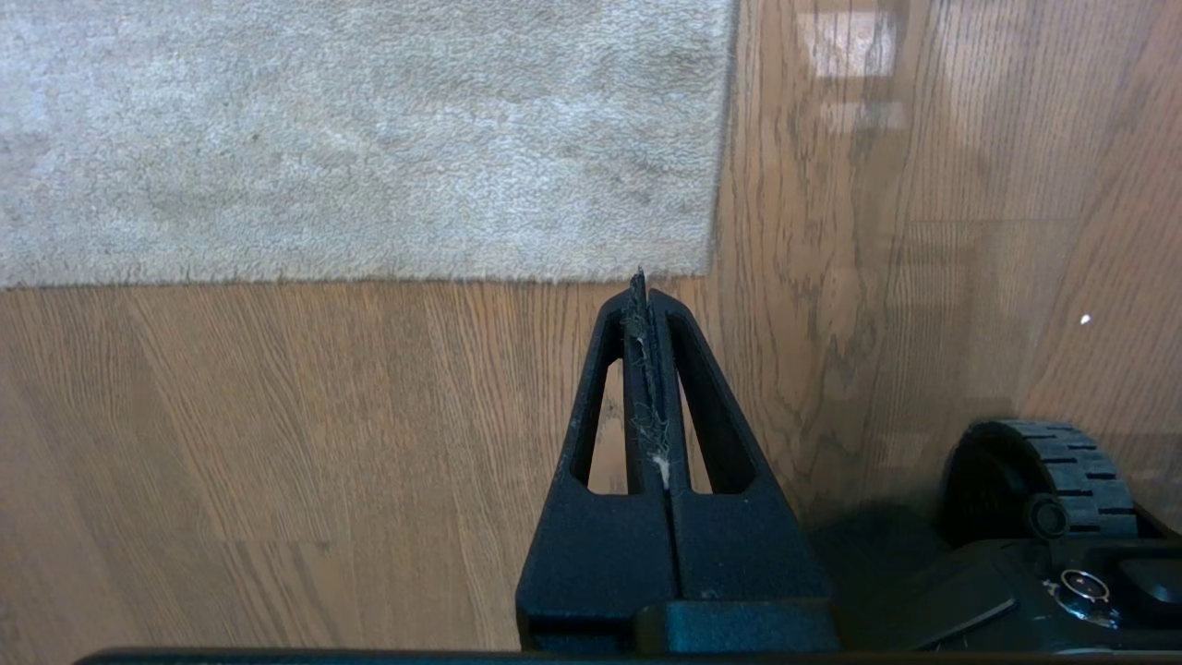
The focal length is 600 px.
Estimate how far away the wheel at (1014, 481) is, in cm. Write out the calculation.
True size ≈ 13.1 cm
Opposite edges: (945, 485), (1118, 476)
Apparent size = √((1118 − 945)² + (485 − 476)²) = 173 px
Depth = focal length × true size / apparent size = 600 × 13.1 / 173 = 45.4 cm
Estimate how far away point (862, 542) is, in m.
0.50
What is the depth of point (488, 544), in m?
0.61
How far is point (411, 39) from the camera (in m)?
0.41
